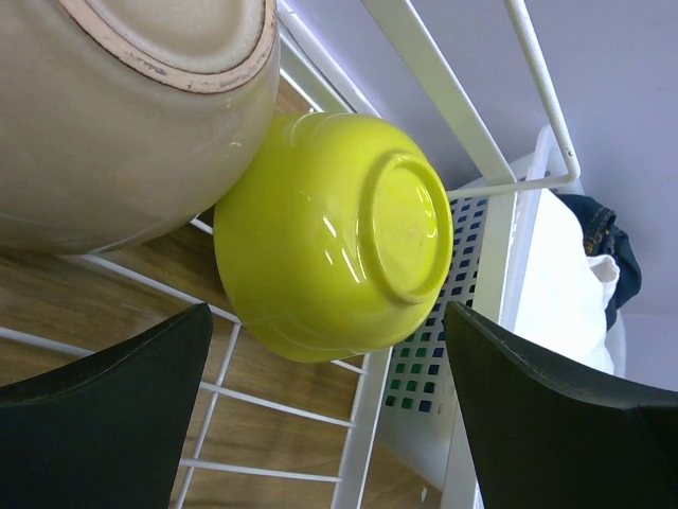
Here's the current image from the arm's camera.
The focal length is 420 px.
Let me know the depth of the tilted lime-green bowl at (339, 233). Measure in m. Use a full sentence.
The distance between the lens and the tilted lime-green bowl at (339, 233) is 0.139 meters.
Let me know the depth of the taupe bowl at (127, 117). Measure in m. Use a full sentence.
The distance between the lens and the taupe bowl at (127, 117) is 0.086 meters.
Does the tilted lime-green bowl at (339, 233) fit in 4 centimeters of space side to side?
no
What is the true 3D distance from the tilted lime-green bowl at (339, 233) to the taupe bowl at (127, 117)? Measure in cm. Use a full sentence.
Taking depth into account, the tilted lime-green bowl at (339, 233) and the taupe bowl at (127, 117) are 7.2 centimeters apart.
